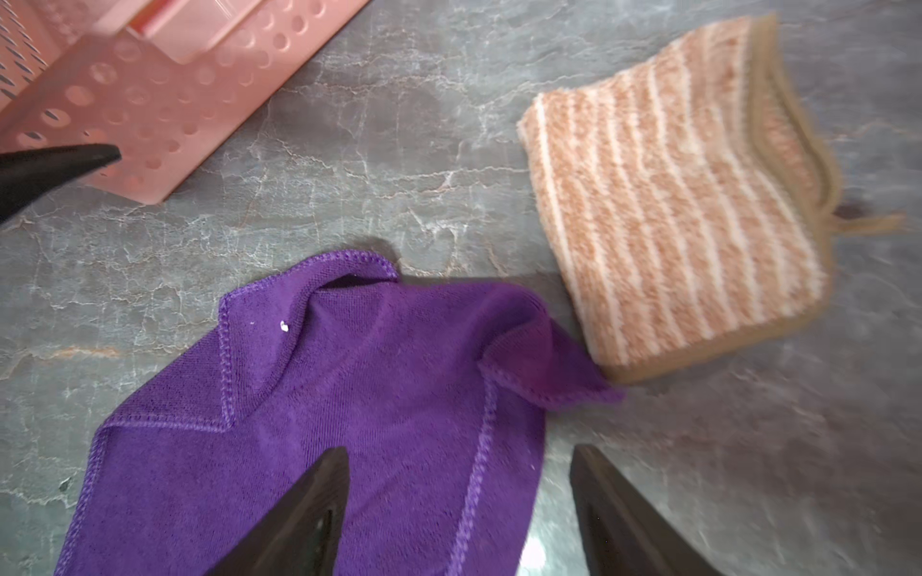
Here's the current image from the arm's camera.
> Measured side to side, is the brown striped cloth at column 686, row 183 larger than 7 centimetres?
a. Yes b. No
a.
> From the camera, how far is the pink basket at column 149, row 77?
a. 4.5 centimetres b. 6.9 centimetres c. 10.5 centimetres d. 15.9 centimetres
d.
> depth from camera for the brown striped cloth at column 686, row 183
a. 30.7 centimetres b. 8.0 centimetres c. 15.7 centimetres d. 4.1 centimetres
c.
